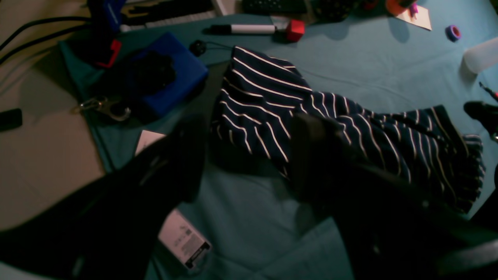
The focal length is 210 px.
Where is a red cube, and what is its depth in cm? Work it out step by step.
Pixel: (296, 30)
Edges: (285, 30), (304, 30)
Size in the image = 304 - 285 = 19 px
Actual size ≈ 4.0 cm
Depth = focal length * actual size / size in the image = 210 * 4.0 / 19 = 44.2 cm
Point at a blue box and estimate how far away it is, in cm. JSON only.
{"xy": [188, 70], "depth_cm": 35.4}
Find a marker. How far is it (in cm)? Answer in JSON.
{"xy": [249, 28], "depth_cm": 43.2}
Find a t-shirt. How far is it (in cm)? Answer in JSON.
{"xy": [265, 105], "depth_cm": 38.3}
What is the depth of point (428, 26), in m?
0.583
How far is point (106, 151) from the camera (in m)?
0.342
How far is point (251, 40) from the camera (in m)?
0.442
